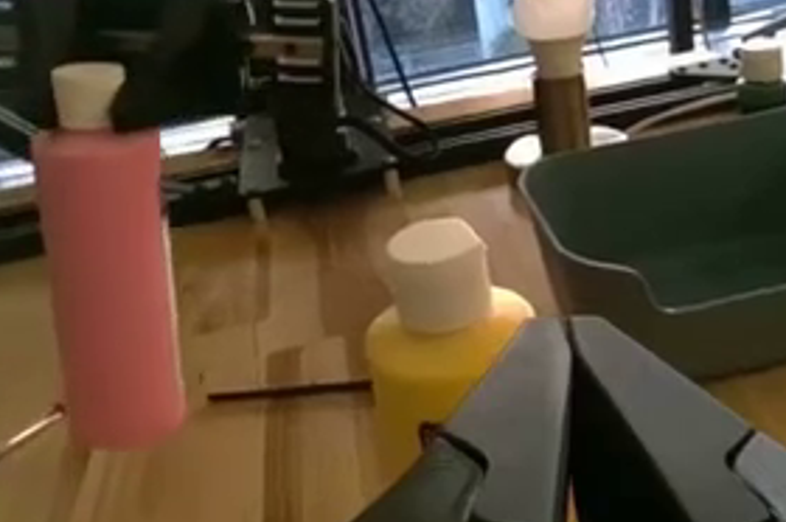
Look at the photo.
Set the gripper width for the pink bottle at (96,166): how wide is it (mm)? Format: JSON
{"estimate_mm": 46}
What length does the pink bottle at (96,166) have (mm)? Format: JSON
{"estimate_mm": 164}
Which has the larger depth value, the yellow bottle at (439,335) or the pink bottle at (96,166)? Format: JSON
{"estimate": "pink bottle"}
